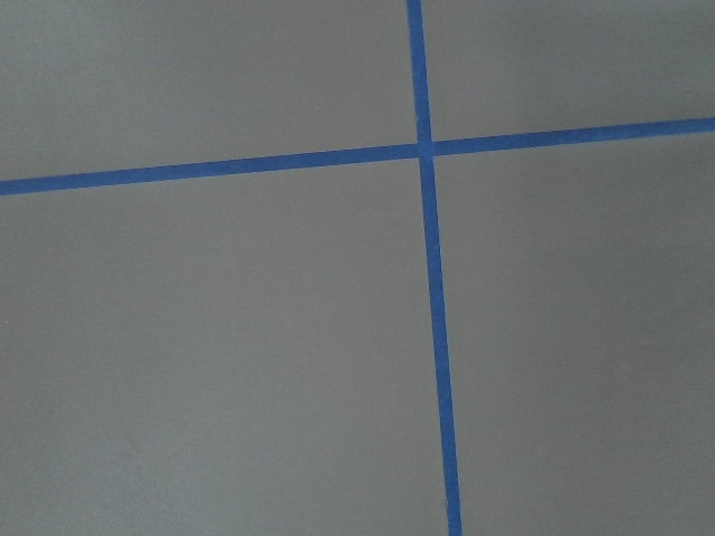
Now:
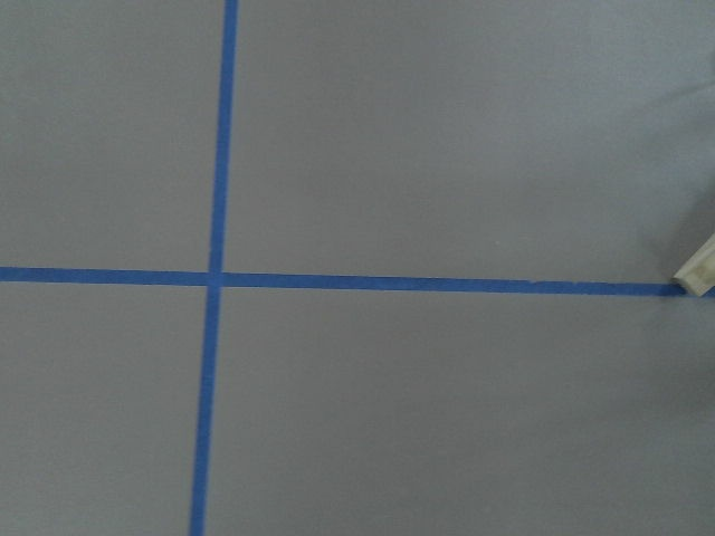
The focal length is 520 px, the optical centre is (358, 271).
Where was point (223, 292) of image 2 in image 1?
[437, 161]
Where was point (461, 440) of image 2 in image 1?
[697, 290]
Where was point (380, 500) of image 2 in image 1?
[616, 356]
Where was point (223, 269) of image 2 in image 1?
[434, 138]
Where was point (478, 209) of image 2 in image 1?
[704, 38]
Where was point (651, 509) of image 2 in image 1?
out of view
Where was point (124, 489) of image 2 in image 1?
[365, 364]
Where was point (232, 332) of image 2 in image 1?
[450, 202]
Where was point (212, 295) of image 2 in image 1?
[426, 166]
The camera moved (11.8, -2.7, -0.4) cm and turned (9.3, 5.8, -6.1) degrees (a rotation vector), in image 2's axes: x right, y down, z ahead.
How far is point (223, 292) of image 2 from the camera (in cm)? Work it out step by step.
Same point in image 1: (437, 161)
Lens distortion: small
Without the rotation = (437, 161) rotated by (-9.3, -5.8, 6.1) degrees = (389, 254)
Disparity in x = 389 - 223 = 166 px
Pixels from centre = 389 - 358 = 31 px
Depth = (focal length · move right - pixels from centre · move ahead) / disparity = (520 · 11.8 - 31 · (-0.4)) / 166 = (6136 - (-12.4)) / 166 = 6148.4 / 166 = 37.0 cm
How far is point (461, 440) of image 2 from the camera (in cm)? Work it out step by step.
Same point in image 1: (697, 290)
Lens distortion: small
Without the rotation = (697, 290) rotated by (-9.3, -5.8, 6.1) degrees = (625, 404)
Disparity in x = 625 - 461 = 164 px
Pixels from centre = 625 - 358 = 267 px
Depth = (focal length · move right - pixels from centre · move ahead) / disparity = (520 · 11.8 - 267 · (-0.4)) / 164 = (6136 - (-106.8)) / 164 = 6242.8 / 164 = 38.1 cm
